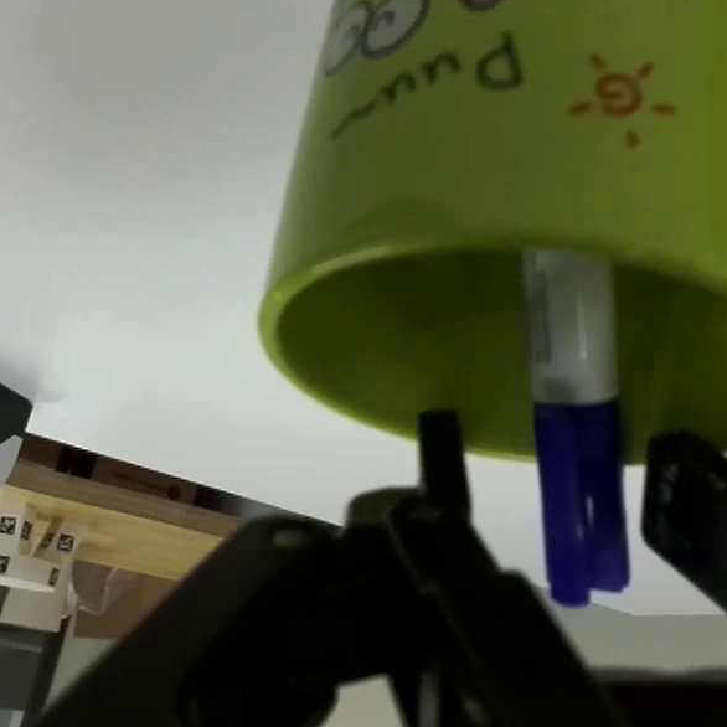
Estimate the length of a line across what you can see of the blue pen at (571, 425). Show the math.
Real size ≈ 1.4 cm
Edges: (534, 429), (621, 422)
Apparent size = √((621 − 534)² + (429 − 422)²) = 87 px
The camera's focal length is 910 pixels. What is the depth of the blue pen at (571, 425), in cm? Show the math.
Depth = focal length × real size / apparent size = 910 × 1.4 / 87 = 14.6 cm
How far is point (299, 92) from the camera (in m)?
0.24
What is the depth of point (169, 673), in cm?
9.4
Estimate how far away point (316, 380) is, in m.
0.16
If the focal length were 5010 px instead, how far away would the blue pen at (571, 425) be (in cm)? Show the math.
Depth = focal length × real size / apparent size = 5010 × 1.4 / 87 = 80.6 cm
